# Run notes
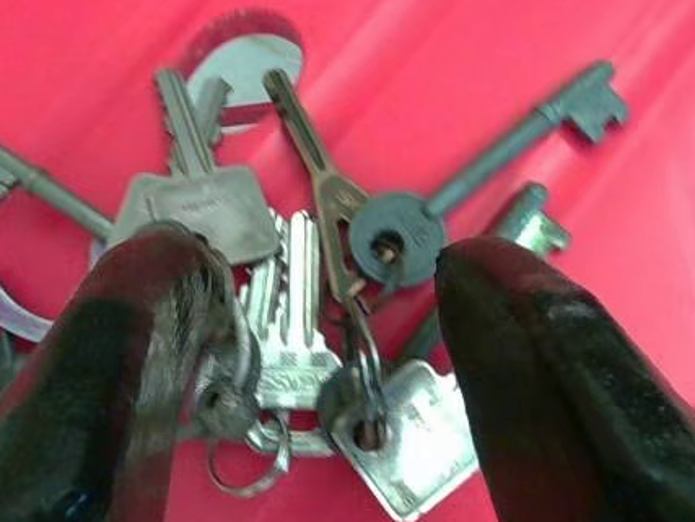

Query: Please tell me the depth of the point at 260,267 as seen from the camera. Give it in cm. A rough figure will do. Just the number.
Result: 12
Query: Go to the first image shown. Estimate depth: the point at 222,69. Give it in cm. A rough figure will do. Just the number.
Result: 14
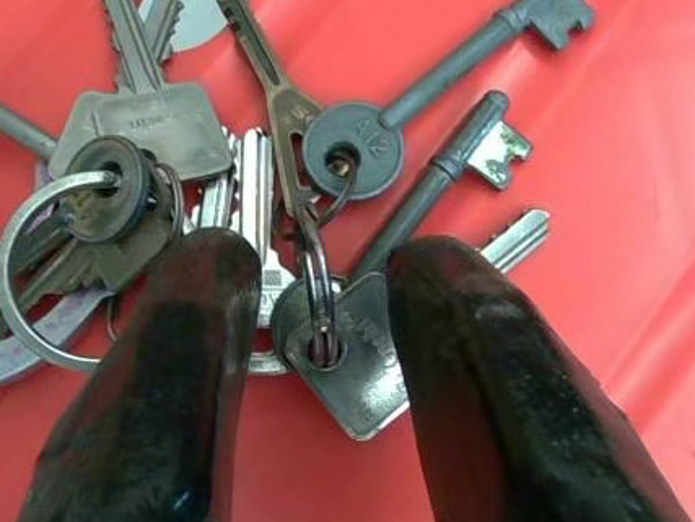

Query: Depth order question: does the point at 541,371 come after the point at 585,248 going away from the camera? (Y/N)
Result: N
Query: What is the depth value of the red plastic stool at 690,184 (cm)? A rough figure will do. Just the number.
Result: 13
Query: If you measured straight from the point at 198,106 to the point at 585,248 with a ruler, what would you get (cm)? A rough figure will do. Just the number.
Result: 8
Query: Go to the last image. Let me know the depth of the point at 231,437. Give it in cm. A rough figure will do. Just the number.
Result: 7
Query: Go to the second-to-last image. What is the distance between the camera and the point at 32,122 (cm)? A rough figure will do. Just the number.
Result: 14
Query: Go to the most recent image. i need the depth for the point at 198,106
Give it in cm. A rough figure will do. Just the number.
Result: 12
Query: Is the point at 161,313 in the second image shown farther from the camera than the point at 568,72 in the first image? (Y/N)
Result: N
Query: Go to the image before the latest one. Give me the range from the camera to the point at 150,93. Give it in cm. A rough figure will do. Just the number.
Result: 14
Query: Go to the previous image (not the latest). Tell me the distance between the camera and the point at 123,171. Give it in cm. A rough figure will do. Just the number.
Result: 14
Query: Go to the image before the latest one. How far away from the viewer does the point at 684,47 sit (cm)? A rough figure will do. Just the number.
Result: 14
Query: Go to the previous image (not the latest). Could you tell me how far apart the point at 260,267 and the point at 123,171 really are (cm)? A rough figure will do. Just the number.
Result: 4
